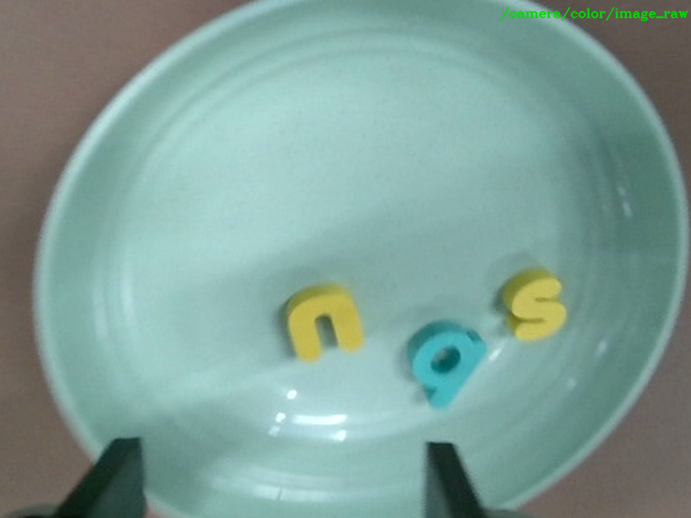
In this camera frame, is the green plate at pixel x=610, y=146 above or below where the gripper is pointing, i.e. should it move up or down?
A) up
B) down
A
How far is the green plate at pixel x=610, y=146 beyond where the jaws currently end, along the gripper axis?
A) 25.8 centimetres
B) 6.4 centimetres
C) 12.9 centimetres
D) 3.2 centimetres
D
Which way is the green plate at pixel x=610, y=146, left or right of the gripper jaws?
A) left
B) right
B
